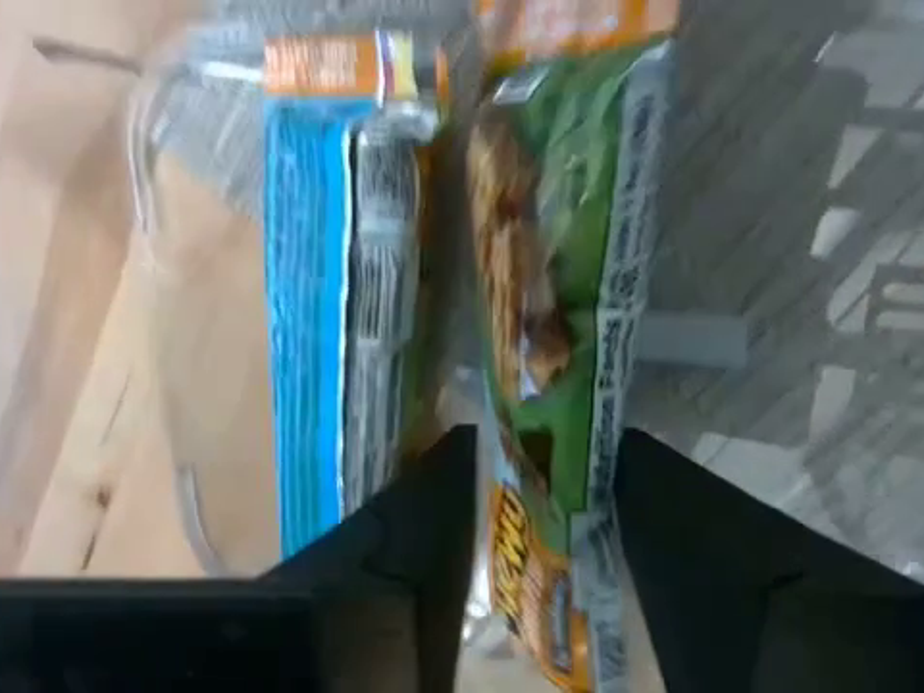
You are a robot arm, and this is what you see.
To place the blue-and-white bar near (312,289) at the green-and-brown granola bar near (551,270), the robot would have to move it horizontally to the right in the image.
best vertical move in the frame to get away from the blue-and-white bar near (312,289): down
